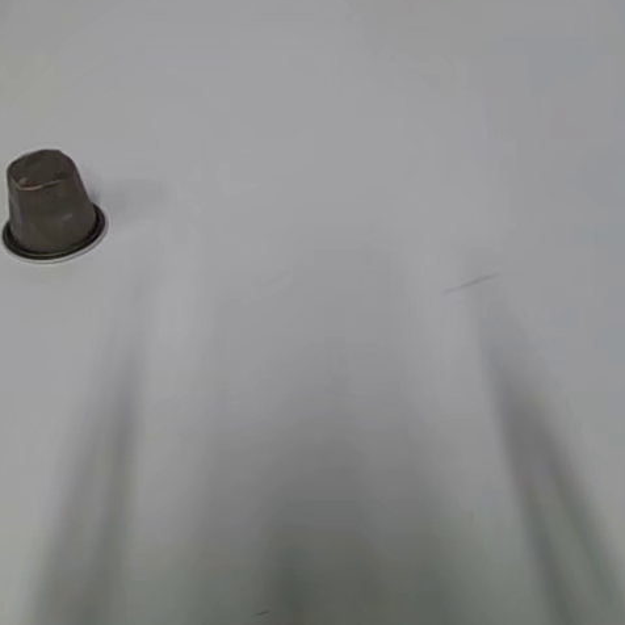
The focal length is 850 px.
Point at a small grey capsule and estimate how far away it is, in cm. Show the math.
Position in the image: (51, 209)
Endpoints: (54, 149), (54, 259)
Apparent span = 259 - 149 = 110 px
Physical span ~ 3.8 cm
Depth = focal length * physical span / apparent span = 850 * 3.8 / 110 = 29.4 cm
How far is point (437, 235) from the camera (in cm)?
29.8
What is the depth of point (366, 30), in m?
0.42
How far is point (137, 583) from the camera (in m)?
0.21
